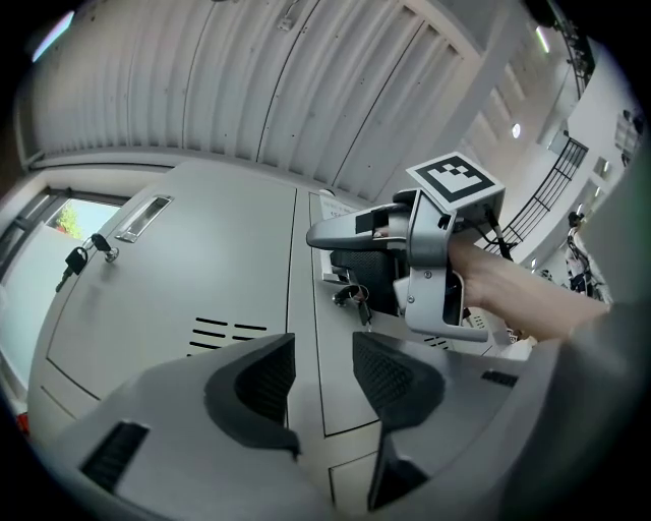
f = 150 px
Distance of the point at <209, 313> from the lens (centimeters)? approx. 11.6 centimeters
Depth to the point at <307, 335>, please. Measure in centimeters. approx. 14.3 centimeters
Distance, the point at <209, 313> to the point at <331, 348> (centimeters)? approx. 12.1 centimeters
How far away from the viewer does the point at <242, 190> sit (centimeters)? approx. 25.0 centimeters
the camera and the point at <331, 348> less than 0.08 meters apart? no
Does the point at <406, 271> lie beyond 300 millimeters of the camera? no
